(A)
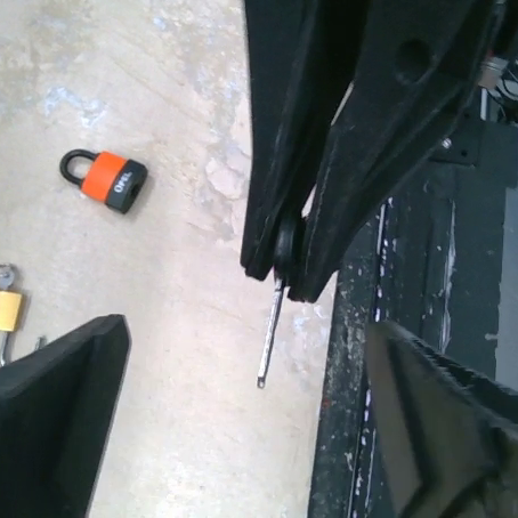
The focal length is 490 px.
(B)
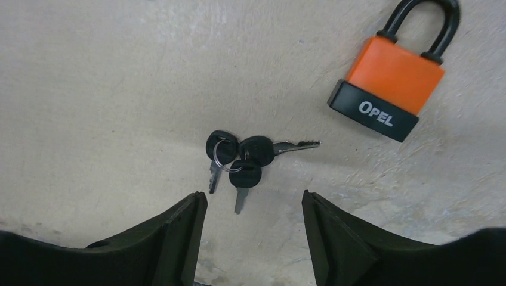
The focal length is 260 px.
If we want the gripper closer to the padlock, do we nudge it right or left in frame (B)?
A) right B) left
A)
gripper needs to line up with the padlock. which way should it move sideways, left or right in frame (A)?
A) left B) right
A)
